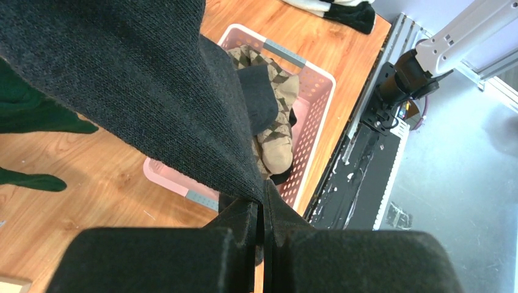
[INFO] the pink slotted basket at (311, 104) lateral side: right
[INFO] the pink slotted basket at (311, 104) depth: 20.7 in
